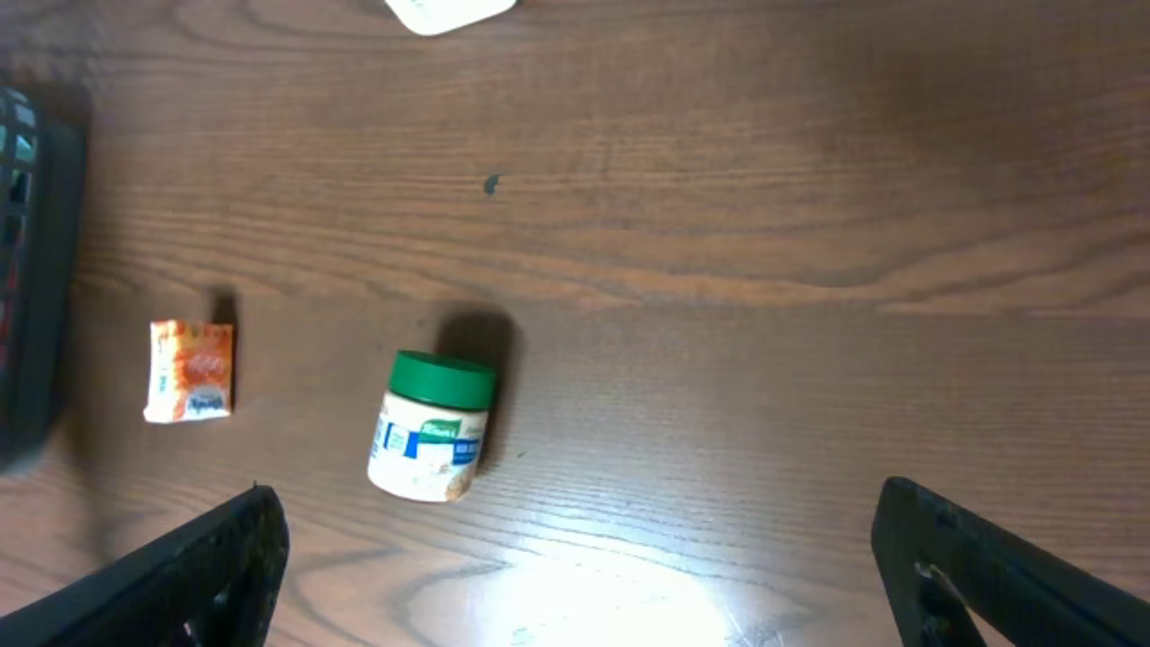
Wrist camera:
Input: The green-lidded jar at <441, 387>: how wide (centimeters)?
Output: 6.2 centimeters
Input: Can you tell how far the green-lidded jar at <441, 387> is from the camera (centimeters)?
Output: 35.0 centimeters
